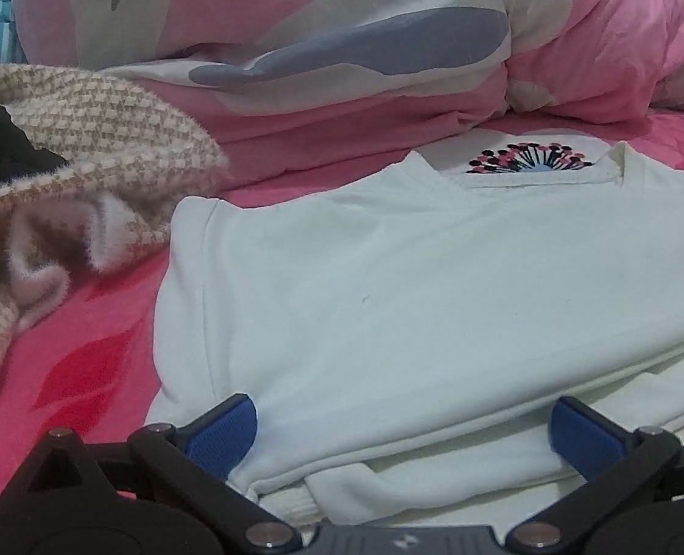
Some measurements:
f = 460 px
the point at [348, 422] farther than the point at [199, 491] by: 0.064 m
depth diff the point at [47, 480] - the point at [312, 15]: -0.212 m
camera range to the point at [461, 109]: 0.393 m
